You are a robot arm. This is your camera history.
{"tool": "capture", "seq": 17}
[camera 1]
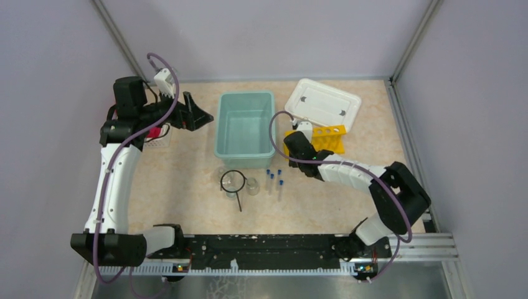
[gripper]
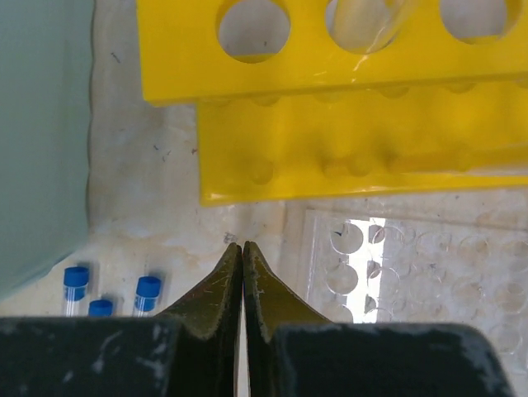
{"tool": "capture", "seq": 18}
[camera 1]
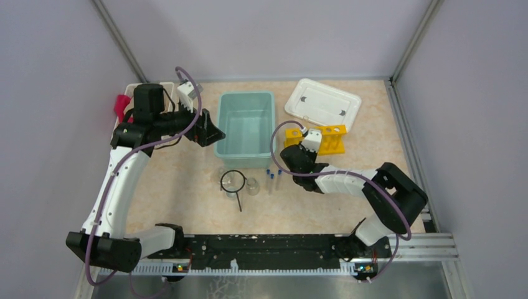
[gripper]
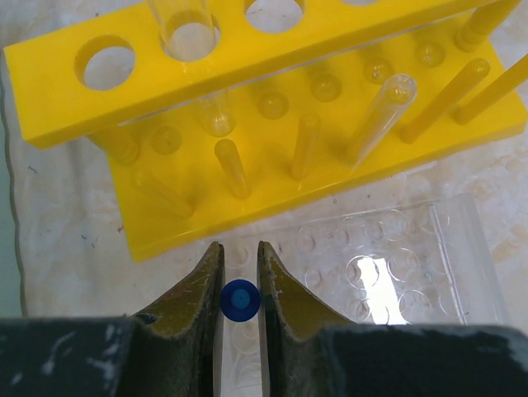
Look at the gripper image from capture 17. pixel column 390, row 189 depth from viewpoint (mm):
183
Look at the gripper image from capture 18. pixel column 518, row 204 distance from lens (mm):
202
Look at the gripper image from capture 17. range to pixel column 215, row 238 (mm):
200
